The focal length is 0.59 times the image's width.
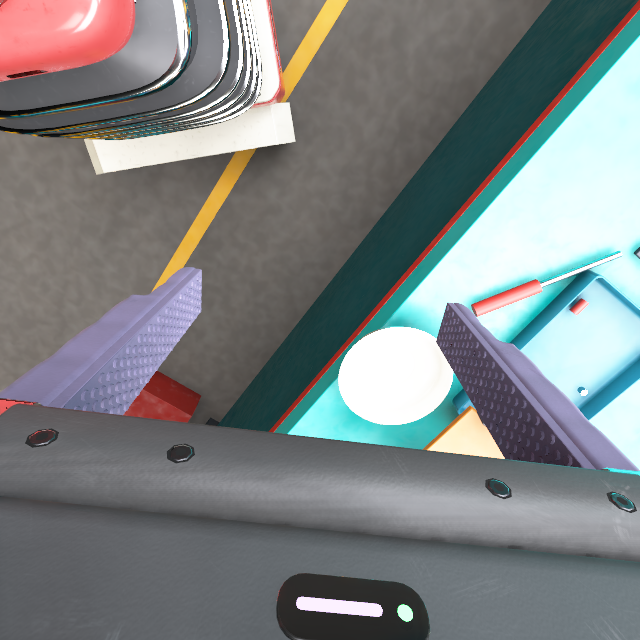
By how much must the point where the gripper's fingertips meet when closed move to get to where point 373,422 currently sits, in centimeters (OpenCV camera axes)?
(8.7, 17.7, 44.0)

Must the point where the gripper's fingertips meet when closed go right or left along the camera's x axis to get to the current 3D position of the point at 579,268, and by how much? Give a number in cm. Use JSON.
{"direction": "right", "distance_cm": 38.4}

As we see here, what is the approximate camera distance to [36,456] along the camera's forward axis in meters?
0.065

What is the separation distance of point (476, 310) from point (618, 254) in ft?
0.703

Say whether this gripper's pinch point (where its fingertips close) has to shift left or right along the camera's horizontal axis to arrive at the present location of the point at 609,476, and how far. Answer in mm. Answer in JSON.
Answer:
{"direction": "right", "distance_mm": 58}

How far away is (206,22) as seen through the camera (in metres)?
0.625

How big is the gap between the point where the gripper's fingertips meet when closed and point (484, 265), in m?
0.464

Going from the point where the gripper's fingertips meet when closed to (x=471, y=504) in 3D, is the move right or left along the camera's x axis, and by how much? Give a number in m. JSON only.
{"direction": "right", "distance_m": 0.025}

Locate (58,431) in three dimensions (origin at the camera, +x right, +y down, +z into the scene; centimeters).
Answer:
(-4.7, 2.0, 7.0)

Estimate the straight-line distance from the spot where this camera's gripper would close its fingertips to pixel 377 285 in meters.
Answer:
0.738

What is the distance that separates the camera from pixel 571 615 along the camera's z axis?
52 mm

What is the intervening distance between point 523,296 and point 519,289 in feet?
0.040

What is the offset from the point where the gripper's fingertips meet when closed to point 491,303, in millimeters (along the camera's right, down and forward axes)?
(260, -18, 388)

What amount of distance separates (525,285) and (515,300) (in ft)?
0.087

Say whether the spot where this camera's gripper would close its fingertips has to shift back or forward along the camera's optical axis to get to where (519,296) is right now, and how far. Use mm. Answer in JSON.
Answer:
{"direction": "forward", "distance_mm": 382}

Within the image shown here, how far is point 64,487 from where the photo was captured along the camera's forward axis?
0.060 metres

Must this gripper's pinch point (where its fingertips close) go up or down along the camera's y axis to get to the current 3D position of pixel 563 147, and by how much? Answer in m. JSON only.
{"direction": "up", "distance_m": 0.226}

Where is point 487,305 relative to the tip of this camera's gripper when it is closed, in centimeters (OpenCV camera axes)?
(25.4, -1.5, 38.9)

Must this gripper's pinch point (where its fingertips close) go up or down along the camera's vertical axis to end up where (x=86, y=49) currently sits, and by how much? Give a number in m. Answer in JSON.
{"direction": "up", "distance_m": 0.323}

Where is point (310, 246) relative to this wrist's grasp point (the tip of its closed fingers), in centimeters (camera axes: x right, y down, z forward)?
(-3.5, -25.4, 117.9)
